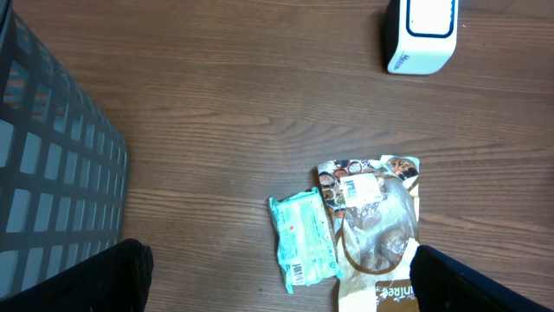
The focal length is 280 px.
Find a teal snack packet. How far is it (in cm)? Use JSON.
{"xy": [306, 258], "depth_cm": 36.0}
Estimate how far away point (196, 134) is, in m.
0.411
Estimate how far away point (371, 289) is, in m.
0.343
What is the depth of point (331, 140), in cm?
42.5
